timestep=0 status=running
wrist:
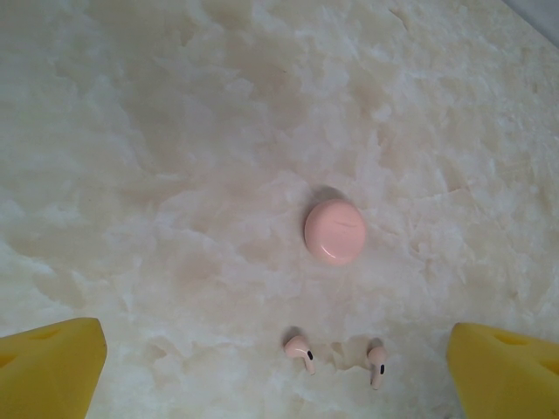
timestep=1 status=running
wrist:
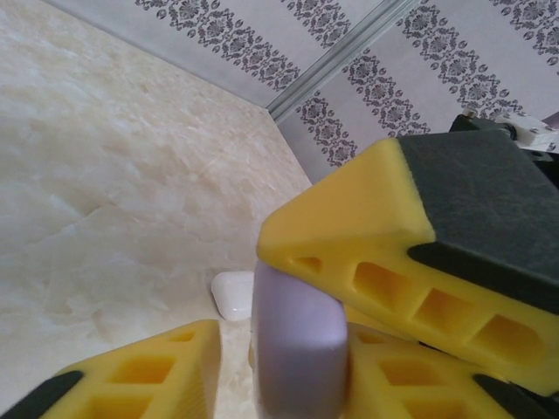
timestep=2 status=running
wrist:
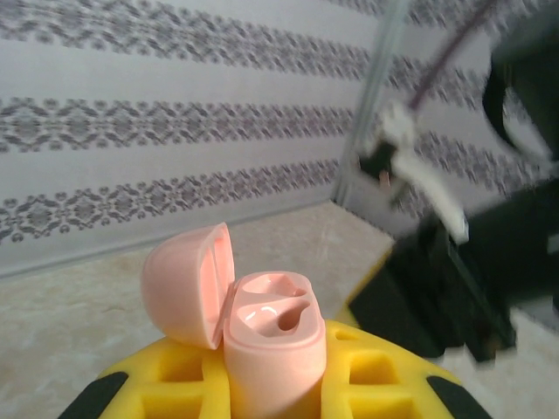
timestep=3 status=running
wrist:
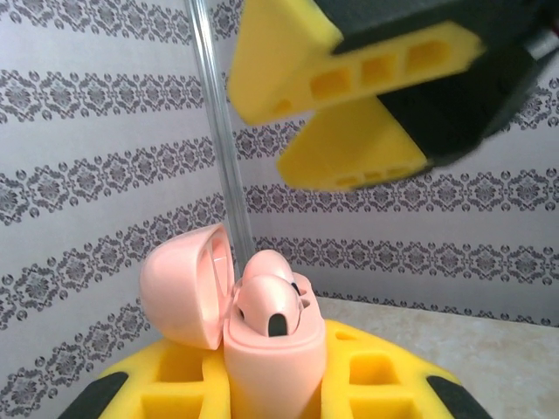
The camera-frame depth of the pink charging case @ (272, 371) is 6 centimetres.
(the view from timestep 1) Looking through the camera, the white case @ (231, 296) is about 30 centimetres away.
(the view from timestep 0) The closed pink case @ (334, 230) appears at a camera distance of 25 centimetres.
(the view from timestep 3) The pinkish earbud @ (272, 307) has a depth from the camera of 6 centimetres.
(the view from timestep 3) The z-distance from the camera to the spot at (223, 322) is 7 centimetres.
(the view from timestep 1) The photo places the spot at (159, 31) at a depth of 49 centimetres.
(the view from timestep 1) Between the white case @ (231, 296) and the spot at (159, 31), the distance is 41 centimetres.
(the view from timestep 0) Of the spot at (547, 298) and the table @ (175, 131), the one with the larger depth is the spot at (547, 298).
